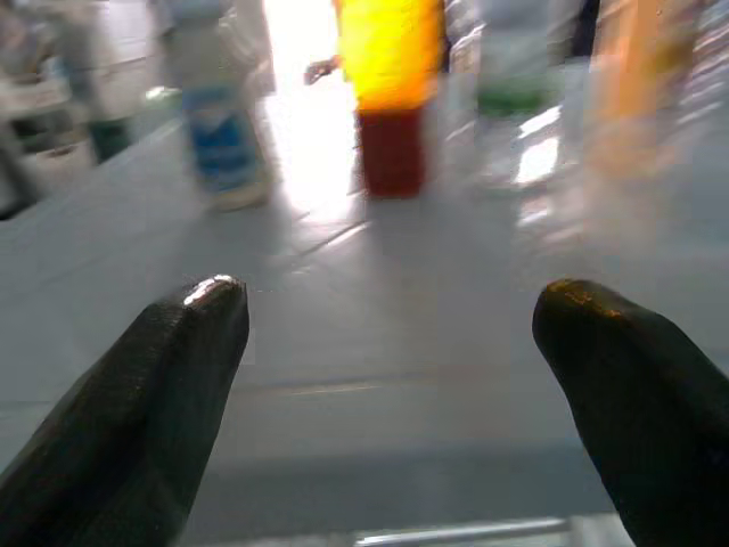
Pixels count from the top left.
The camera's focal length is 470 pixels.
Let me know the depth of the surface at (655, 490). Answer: About 6.6 cm.
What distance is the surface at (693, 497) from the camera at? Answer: About 6.0 cm.
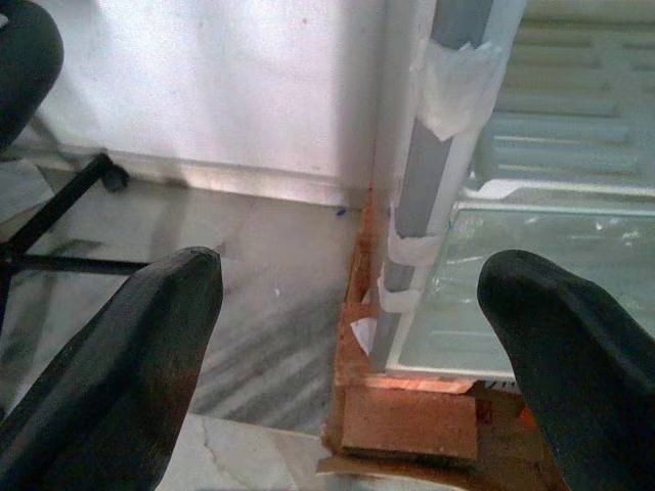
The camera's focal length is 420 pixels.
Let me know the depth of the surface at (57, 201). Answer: About 86.0 cm.
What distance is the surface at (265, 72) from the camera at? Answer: About 69.8 cm.
